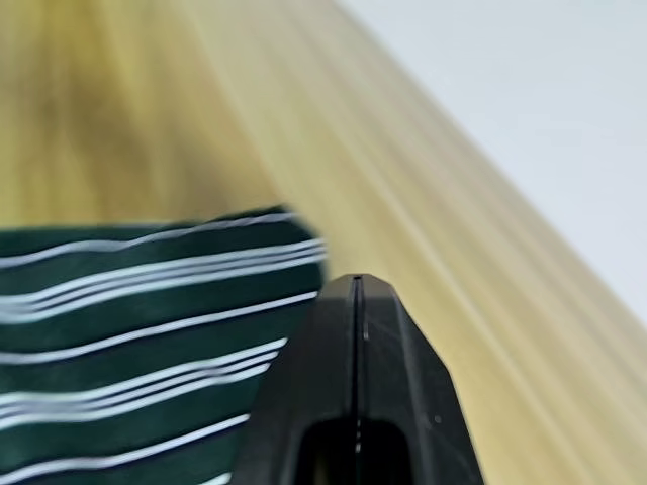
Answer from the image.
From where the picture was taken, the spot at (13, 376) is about 10.6 cm away.
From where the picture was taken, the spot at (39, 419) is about 10.4 cm away.
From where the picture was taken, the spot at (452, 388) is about 6.1 cm away.
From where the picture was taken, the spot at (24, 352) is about 11.2 cm away.
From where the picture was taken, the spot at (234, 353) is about 15.4 cm away.
